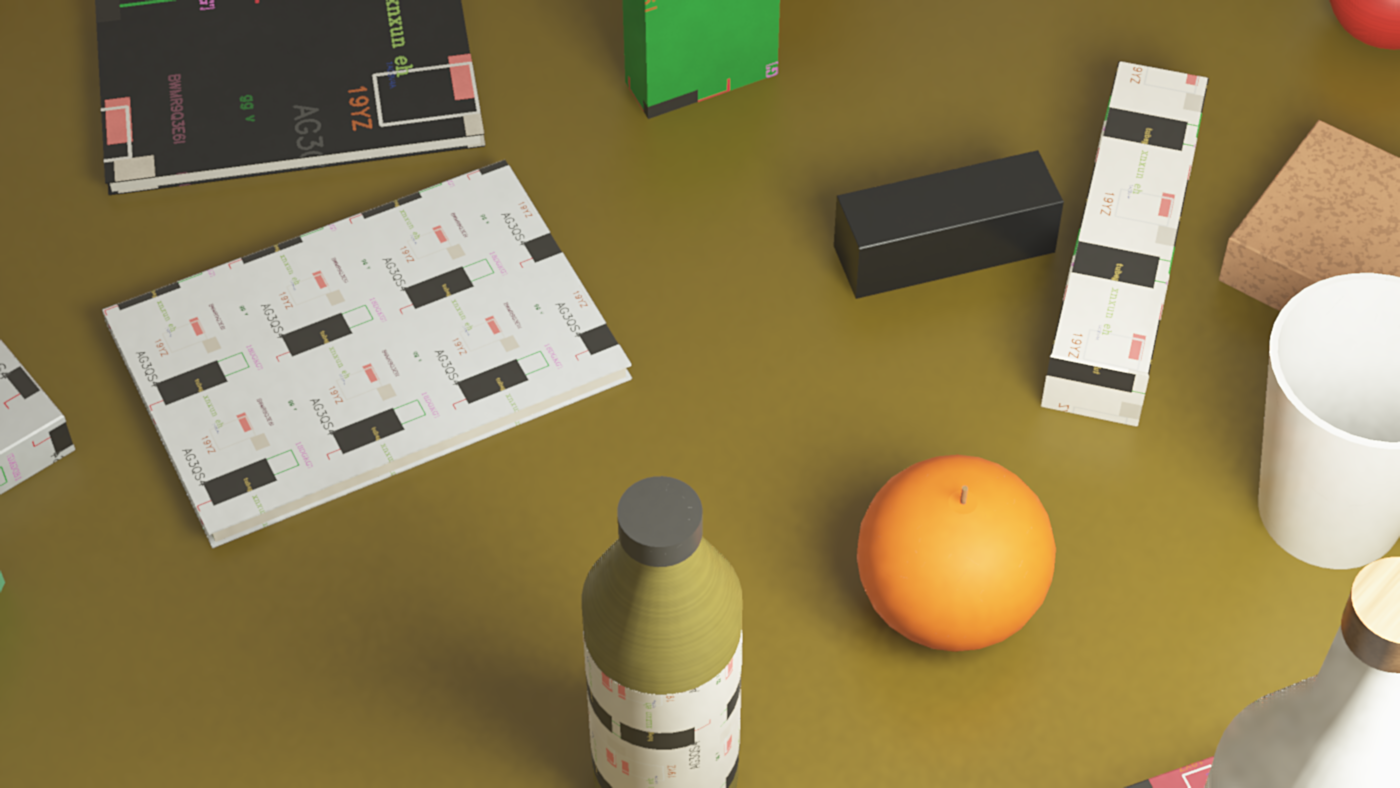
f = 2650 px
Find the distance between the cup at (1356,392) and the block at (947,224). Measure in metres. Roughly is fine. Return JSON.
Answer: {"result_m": 0.2}
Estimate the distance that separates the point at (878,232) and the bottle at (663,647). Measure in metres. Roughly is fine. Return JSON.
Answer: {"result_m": 0.3}
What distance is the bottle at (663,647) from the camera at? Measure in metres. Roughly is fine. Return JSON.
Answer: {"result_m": 1.0}
